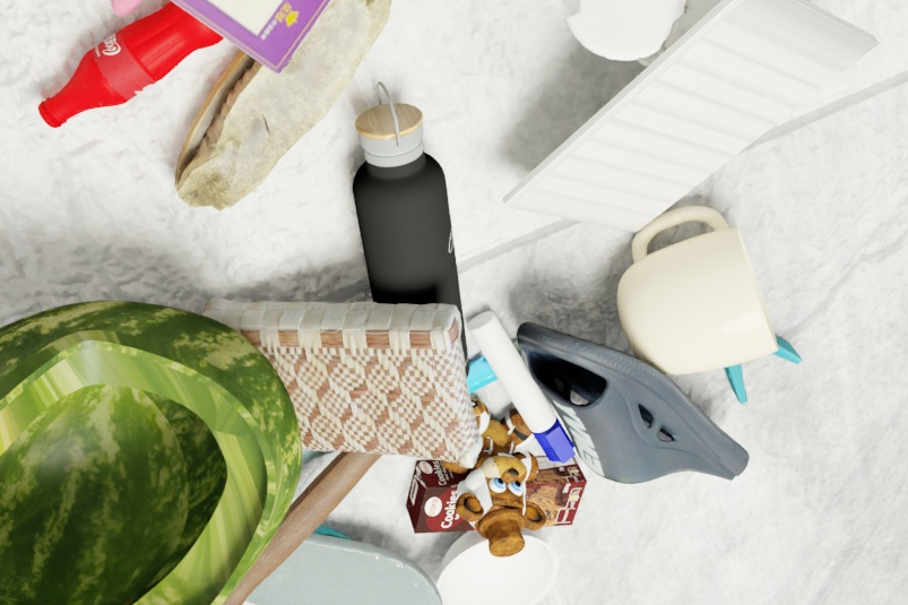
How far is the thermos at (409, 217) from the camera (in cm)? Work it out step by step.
Edge pixels: (378, 85), (463, 350)
Actual size parallel to the image plane ≈ 18.6 cm
Apparent size = √((463 - 378)² + (350 - 85)²) = 278 px
Focal length ≈ 1040 px
Depth = focal length · actual size / apparent size = 1040 · 18.6 / 278 = 69.6 cm
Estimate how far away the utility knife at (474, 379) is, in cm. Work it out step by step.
Edge pixels: (303, 462), (486, 358)
Actual size parallel to the image plane ≈ 16.3 cm
Apparent size = √((486 - 303)² + (462 - 358)²) = 210 px
Depth = focal length · actual size / apparent size = 1040 · 16.3 / 210 = 80.7 cm
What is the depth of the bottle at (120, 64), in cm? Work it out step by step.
Edge pixels: (41, 117), (196, 18)
Actual size parallel to the image plane ≈ 10.6 cm
Apparent size = √((196 - 41)² + (117 - 18)²) = 184 px
Depth = focal length · actual size / apparent size = 1040 · 10.6 / 184 = 59.9 cm
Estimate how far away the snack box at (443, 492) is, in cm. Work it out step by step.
Edge pixels: (407, 497), (582, 498)
Actual size parallel to the image plane ≈ 14.5 cm
Apparent size = √((582 - 407)² + (498 - 497)²) = 175 px
Depth = focal length · actual size / apparent size = 1040 · 14.5 / 175 = 86.2 cm
